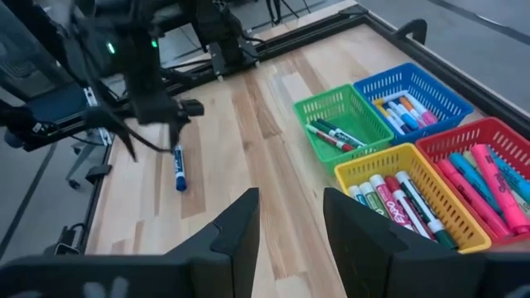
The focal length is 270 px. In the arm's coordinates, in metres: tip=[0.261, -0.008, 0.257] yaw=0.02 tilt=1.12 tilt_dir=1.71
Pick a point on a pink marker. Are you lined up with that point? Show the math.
Pink marker: pixel (514, 215)
Where the gripper would land, going straight down: below the picture
Offset right in the picture ≈ 0.217 m
Offset up in the picture ≈ 0.089 m
Picture right, in the arm's axes = (cos(yaw), sin(yaw)) = (cos(0.02), sin(0.02)) = (1.000, 0.020)
Picture up, in the arm's axes = (-sin(yaw), cos(yaw)) = (-0.020, 1.000)
Move = offset right · picture right + offset up · picture up = 0.217 · (1.000, 0.020) + 0.089 · (-0.020, 1.000) = (0.215, 0.093) m
Target = tip + move = (0.261, -0.008) + (0.215, 0.093) = (0.476, 0.085) m
Length of the move = √(0.215² + 0.093²) = 0.234 m
Lined up (within 0.02 m)? 0.234 ≥ 0.02, so no
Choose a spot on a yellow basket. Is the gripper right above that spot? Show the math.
Yellow basket: pixel (402, 157)
Where the gripper would land, going straight down: below the picture
Offset right in the picture ≈ 0.130 m
Offset up in the picture ≈ 0.186 m
Picture right, in the arm's axes = (cos(yaw), sin(yaw)) = (cos(0.02), sin(0.02)) = (1.000, 0.020)
Picture up, in the arm's axes = (-sin(yaw), cos(yaw)) = (-0.020, 1.000)
Move = offset right · picture right + offset up · picture up = 0.130 · (1.000, 0.020) + 0.186 · (-0.020, 1.000) = (0.126, 0.189) m
Target = tip + move = (0.261, -0.008) + (0.126, 0.189) = (0.387, 0.181) m
Length of the move = √(0.126² + 0.189²) = 0.227 m
Lined up (within 0.02 m)? 0.227 ≥ 0.02, so no
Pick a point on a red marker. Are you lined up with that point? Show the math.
Red marker: pixel (339, 144)
Where the gripper would land, going straight down: below the picture
Offset right in the picture ≈ 0.055 m
Offset up in the picture ≈ 0.257 m
Picture right, in the arm's axes = (cos(yaw), sin(yaw)) = (cos(0.02), sin(0.02)) = (1.000, 0.020)
Picture up, in the arm's axes = (-sin(yaw), cos(yaw)) = (-0.020, 1.000)
Move = offset right · picture right + offset up · picture up = 0.055 · (1.000, 0.020) + 0.257 · (-0.020, 1.000) = (0.050, 0.258) m
Target = tip + move = (0.261, -0.008) + (0.050, 0.258) = (0.311, 0.250) m
Length of the move = √(0.050² + 0.258²) = 0.263 m
Lined up (within 0.02 m)? 0.263 ≥ 0.02, so no
